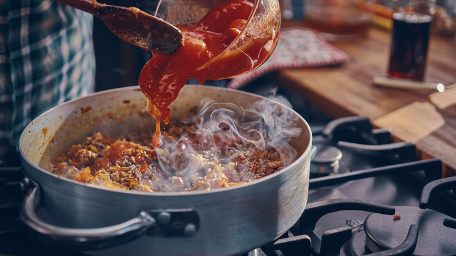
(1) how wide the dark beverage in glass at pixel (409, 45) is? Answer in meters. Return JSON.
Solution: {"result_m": 0.051}
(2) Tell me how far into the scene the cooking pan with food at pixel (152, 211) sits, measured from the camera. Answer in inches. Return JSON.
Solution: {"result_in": 19.0}
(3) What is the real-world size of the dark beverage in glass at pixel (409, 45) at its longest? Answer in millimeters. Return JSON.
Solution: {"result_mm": 95}
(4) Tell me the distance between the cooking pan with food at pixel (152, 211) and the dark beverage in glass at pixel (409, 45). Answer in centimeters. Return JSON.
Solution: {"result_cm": 53.2}
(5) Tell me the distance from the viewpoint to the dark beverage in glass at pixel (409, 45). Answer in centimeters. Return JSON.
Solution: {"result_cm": 86.8}
